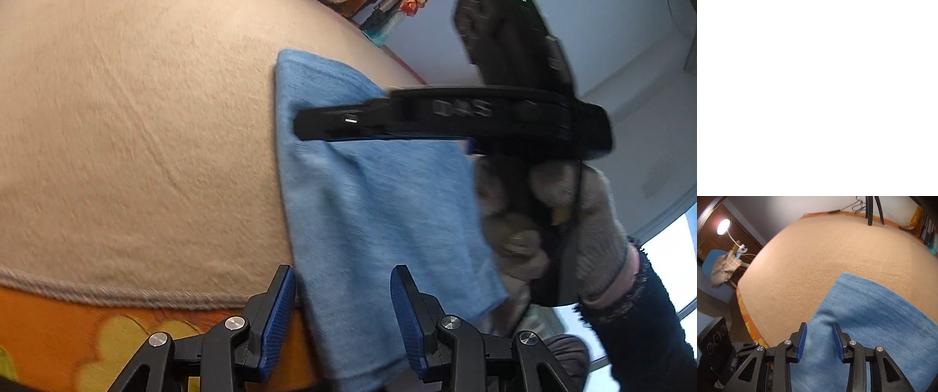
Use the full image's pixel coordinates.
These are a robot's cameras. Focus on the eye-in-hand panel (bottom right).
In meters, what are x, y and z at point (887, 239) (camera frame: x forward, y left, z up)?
(0.159, -0.185, 0.160)

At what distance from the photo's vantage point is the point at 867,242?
17.3 centimetres

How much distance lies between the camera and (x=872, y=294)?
124 mm

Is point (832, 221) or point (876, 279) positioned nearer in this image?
point (876, 279)

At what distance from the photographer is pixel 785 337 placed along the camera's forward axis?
15.4cm

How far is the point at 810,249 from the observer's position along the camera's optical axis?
221mm

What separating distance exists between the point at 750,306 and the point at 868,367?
313 millimetres

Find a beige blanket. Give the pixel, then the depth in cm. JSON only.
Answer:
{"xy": [817, 259], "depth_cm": 20.0}

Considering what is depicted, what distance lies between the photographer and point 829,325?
13.2 cm

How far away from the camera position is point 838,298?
0.143 metres

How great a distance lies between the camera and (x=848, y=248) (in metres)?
0.183

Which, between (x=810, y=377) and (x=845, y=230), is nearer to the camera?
(x=810, y=377)

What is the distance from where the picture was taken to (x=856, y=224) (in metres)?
0.208

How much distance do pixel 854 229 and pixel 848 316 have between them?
0.806 ft

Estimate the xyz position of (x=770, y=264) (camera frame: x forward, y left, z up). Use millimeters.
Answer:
(263, 161, 114)

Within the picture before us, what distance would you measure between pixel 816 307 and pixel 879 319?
0.103 meters

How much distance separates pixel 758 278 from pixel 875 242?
365mm

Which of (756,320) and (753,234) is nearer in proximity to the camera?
(756,320)

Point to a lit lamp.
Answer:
(723, 226)
